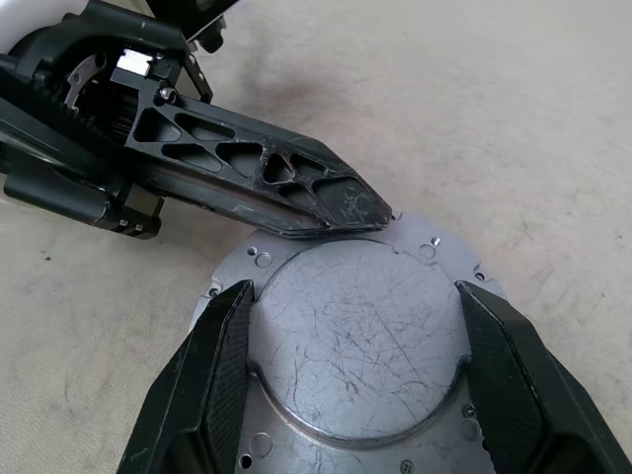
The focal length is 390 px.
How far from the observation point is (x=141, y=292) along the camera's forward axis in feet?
0.461

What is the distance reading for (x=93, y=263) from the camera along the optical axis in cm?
14.8

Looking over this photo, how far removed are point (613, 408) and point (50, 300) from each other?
0.191 metres

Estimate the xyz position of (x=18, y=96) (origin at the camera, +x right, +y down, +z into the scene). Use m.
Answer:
(-0.059, -0.028, 0.078)

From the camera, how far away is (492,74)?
219 mm

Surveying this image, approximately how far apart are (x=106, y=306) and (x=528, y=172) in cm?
18.1

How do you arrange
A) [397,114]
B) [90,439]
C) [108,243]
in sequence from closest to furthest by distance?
1. [90,439]
2. [108,243]
3. [397,114]

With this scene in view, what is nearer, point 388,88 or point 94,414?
point 94,414

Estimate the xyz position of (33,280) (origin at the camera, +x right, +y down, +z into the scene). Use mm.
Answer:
(-103, 17, 143)

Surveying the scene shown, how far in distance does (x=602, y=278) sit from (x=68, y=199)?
176mm

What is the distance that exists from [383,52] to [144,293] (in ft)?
0.609

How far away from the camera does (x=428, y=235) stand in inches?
4.48

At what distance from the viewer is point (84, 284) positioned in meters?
0.142

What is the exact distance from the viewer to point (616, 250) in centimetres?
14.9

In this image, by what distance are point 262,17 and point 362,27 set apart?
0.065 m

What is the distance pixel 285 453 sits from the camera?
0.280 feet

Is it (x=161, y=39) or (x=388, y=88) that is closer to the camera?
(x=161, y=39)

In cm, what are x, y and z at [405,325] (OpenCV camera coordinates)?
(2.4, 2.3, 9.8)

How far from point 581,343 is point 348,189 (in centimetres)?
9.6

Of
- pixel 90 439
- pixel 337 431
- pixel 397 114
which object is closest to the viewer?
pixel 337 431

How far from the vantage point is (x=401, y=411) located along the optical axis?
0.287ft

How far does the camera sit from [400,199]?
0.544 ft

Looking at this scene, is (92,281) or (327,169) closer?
(327,169)
